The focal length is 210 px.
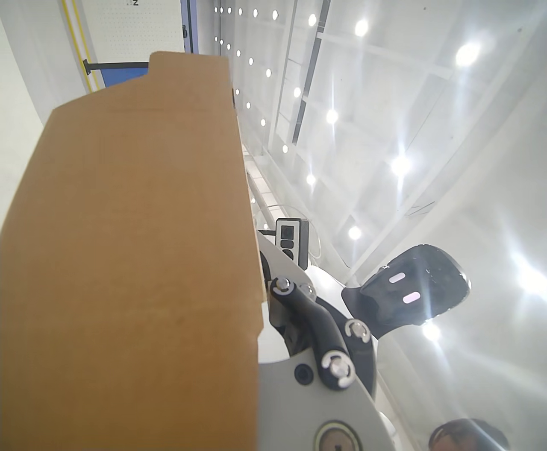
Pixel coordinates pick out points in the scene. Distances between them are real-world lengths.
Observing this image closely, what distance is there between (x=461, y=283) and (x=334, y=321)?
0.518 meters

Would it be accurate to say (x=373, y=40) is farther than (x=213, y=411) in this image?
Yes

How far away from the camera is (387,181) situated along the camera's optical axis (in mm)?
4299

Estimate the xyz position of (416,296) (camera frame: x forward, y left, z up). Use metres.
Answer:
(0.445, -0.350, -0.151)

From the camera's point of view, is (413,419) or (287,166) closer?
(413,419)

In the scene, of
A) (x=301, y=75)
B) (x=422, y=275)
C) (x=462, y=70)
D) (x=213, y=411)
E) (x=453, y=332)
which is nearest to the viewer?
(x=213, y=411)

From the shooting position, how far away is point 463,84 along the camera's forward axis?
2987 millimetres

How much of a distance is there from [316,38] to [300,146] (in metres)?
2.447

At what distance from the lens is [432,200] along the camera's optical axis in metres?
3.789

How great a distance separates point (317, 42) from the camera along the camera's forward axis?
4522 mm

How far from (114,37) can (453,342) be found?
6.493 metres

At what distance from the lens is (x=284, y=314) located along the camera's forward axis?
0.272 feet

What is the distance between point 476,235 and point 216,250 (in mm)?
4814

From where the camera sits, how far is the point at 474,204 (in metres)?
3.233

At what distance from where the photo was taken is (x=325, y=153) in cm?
517.1

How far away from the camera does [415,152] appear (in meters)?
3.822

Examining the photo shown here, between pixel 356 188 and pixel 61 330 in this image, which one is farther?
pixel 356 188

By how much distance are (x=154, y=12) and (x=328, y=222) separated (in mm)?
5110

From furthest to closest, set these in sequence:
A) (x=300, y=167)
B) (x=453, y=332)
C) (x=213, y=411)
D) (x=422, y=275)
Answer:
1. (x=300, y=167)
2. (x=453, y=332)
3. (x=422, y=275)
4. (x=213, y=411)

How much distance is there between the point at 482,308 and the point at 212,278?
4.923 meters

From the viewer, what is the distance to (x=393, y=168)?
13.447 ft

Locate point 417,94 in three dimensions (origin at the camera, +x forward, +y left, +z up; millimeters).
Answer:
(3412, -2764, 2391)

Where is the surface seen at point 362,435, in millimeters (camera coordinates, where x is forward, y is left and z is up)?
(45, -24, -50)
